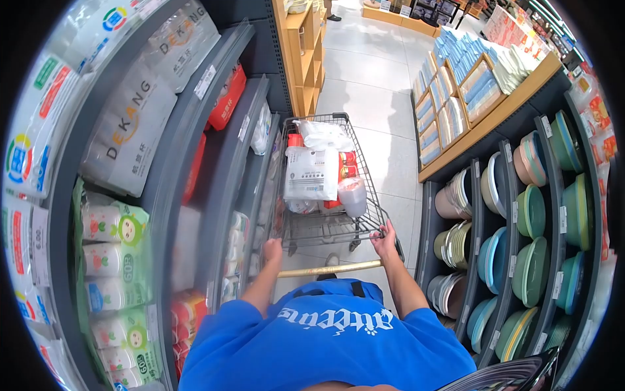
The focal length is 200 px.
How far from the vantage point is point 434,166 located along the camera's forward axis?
4.736ft

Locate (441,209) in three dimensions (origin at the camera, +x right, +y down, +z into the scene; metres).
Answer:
(1.040, 0.102, 1.397)

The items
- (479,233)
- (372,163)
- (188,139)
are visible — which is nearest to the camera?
(188,139)

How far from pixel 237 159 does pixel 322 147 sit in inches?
17.03

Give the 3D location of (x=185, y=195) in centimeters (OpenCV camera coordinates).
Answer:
(-47.7, -0.5, 65.5)

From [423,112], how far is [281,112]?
56.34 inches

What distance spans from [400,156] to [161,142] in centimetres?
188.9

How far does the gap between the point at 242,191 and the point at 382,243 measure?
725mm

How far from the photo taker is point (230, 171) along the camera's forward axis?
2.190 ft

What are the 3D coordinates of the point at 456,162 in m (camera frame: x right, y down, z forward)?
(1.036, -0.251, 1.179)

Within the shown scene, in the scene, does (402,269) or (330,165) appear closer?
(402,269)

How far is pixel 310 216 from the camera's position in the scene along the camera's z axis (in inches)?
50.79

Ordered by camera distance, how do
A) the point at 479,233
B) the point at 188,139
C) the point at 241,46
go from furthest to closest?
the point at 479,233
the point at 241,46
the point at 188,139

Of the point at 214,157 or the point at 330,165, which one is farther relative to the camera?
the point at 330,165

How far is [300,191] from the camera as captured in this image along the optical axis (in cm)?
100.8

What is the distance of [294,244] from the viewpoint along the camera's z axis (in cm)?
158.9

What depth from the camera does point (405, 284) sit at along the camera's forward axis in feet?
1.59

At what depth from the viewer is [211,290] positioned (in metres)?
0.59

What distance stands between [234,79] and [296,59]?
0.32m

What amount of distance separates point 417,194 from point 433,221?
32.3 cm

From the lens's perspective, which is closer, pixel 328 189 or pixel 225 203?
pixel 225 203

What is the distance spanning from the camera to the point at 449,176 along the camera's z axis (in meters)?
1.32

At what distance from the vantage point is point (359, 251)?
156.6 cm
